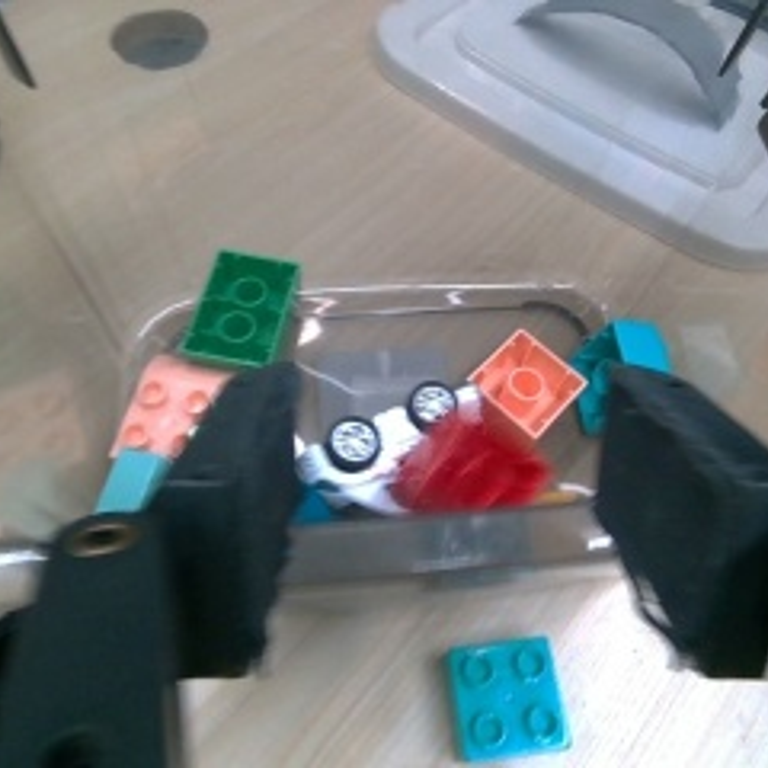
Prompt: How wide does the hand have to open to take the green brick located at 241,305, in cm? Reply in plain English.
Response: The width across the green brick located at 241,305 works out to 3.2 cm.

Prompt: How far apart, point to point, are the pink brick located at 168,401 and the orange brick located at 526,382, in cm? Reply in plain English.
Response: Between the pink brick located at 168,401 and the orange brick located at 526,382, the distance is 12.6 cm.

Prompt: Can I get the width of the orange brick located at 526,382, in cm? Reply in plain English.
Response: To fit around the orange brick located at 526,382, the fingers should spread 3.3 cm.

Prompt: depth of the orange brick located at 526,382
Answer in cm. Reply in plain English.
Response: The distance between the lens and the orange brick located at 526,382 is 25.1 cm.

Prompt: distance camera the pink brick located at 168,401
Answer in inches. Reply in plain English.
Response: The range from the camera to the pink brick located at 168,401 is 9.4 in.

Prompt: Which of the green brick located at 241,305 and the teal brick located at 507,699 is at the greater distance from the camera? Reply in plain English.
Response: When the green brick located at 241,305 and the teal brick located at 507,699 are compared by camera distance, the farther is the green brick.

